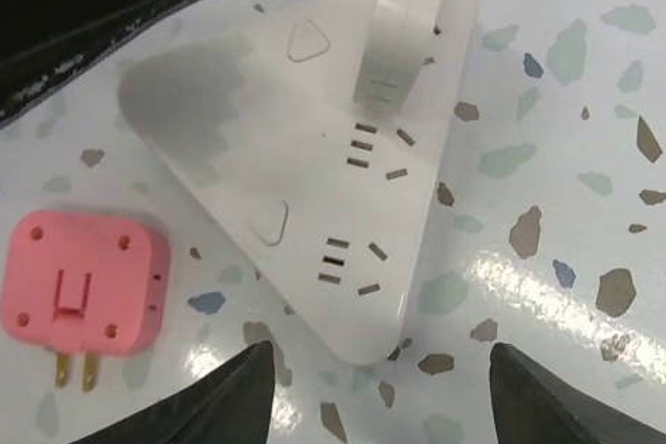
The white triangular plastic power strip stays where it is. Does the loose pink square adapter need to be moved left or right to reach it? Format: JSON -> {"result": "right"}
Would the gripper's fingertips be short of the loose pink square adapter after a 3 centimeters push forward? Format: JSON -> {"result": true}
